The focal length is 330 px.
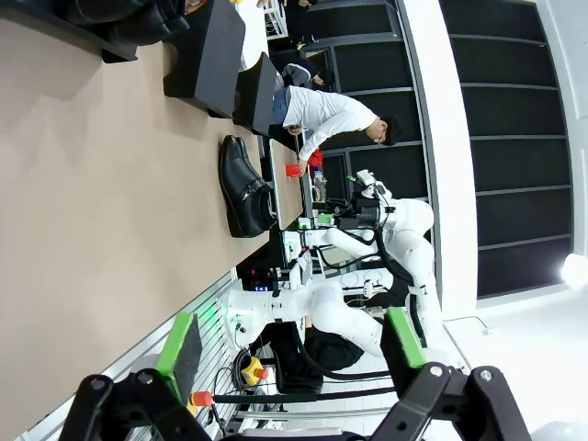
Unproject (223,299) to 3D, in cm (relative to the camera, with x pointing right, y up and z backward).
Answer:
(-22.8, -24.0, -105.6)

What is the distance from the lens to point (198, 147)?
0.700m

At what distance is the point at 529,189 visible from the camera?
3.669 metres

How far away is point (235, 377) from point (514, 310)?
4.112 meters

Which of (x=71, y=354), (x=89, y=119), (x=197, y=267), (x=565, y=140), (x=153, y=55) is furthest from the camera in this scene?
(x=565, y=140)

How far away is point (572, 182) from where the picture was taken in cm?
345.9

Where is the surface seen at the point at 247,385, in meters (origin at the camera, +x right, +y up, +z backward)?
(-0.165, -0.577, -1.102)

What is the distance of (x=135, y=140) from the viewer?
45.6cm

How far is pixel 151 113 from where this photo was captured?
50.3 centimetres

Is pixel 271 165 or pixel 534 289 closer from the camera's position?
pixel 271 165

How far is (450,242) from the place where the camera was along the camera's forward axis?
3.961 m

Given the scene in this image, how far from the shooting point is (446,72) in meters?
3.624

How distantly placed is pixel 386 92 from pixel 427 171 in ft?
3.901

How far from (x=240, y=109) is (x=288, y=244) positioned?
1.309 metres

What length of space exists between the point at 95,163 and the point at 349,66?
4.423 metres

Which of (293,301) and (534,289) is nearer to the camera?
(293,301)

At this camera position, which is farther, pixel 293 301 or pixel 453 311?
pixel 453 311

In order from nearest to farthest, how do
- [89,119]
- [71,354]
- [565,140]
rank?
[71,354]
[89,119]
[565,140]

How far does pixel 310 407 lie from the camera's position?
2577 mm

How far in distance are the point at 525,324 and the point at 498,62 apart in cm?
340.6

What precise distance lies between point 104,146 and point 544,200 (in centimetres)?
492.9

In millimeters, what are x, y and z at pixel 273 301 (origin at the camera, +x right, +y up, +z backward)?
(-66, -250, -1074)

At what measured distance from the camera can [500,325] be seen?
11.432 feet
